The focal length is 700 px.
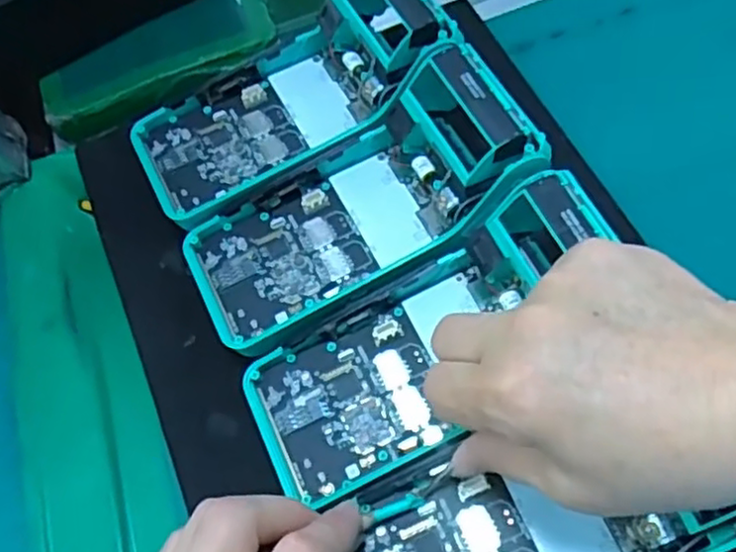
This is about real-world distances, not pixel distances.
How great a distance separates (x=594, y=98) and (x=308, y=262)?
0.19 m

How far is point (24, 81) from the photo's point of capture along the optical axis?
1.393 ft

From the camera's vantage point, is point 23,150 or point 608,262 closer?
point 608,262

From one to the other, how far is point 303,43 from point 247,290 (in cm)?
15.3

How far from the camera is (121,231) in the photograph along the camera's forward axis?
1.251 ft

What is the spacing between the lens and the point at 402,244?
35.0 cm

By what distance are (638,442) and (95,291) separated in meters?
0.30

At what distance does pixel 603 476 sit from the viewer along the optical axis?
0.21 m

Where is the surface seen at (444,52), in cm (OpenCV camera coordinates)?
(3.6, -10.5, 33.0)

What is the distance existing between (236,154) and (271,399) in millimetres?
138

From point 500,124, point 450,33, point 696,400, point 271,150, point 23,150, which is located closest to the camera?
point 696,400

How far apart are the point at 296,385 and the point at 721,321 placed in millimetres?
183

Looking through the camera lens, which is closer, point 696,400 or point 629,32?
point 696,400

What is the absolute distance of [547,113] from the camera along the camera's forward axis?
38.4 cm

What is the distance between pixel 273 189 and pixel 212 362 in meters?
0.09

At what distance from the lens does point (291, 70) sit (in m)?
0.41

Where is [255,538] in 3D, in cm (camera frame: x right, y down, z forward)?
(-3.9, 9.1, 24.6)

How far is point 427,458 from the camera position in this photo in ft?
0.98

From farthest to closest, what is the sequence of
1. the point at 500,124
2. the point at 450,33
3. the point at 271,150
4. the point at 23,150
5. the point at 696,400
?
the point at 23,150
the point at 271,150
the point at 450,33
the point at 500,124
the point at 696,400

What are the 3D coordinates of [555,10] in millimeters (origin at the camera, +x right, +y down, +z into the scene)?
(114, -161, 424)

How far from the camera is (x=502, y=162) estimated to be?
1.019 ft

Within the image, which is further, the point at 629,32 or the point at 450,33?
the point at 629,32

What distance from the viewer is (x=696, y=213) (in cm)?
35.8
